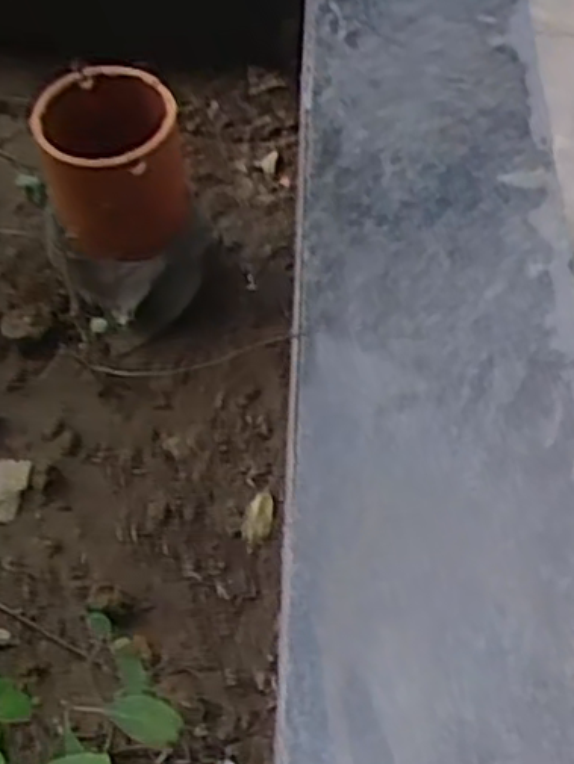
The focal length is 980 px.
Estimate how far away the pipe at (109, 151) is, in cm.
60.9
